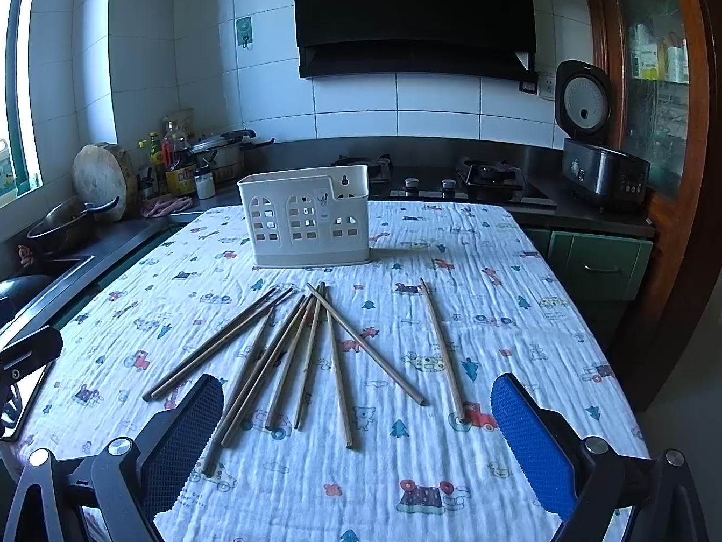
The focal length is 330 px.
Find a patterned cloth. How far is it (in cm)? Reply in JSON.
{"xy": [428, 519], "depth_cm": 18.9}
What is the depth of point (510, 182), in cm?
95.5
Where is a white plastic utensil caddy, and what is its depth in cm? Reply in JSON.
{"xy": [305, 218], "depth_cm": 48.4}
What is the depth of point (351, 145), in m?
1.251
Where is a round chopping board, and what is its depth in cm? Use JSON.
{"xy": [102, 174], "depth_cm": 83.7}
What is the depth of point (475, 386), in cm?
29.5
